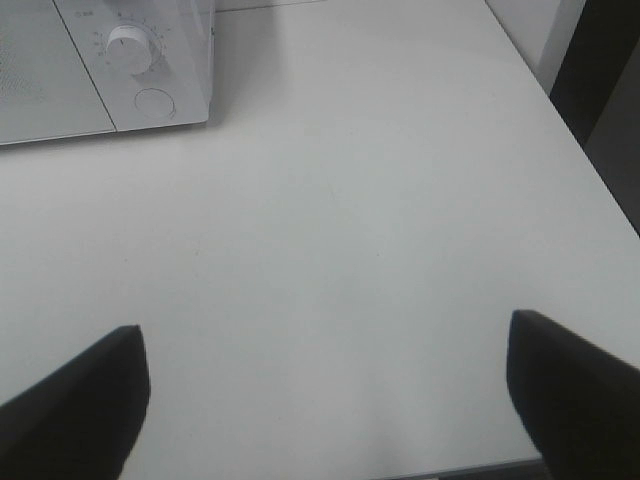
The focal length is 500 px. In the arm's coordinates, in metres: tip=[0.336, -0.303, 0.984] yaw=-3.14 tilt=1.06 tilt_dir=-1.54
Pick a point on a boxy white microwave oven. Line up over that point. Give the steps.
Boxy white microwave oven: at (60, 70)
Spot straight below the gripper: below the image
Gap right in the image ≈ -0.226 m
Gap up in the image ≈ 0.333 m
Image right, in the arm's axes = (cos(yaw), sin(yaw)) = (cos(-3.14), sin(-3.14)) = (-1.000, -0.002)
Image up, in the arm's axes = (-sin(yaw), cos(yaw)) = (0.002, -1.000)
Move = gap right · image right + gap up · image up = -0.226 · (-1.000, -0.002) + 0.333 · (0.002, -1.000) = (0.227, -0.333) m
Goal = tip + move = (0.336, -0.303) + (0.227, -0.333) = (0.563, -0.636) m
Distance to move = √(0.227² + (-0.333)²) = 0.403 m
Lined up before moving (within 0.02 m)? 0.403 ≥ 0.02, so no
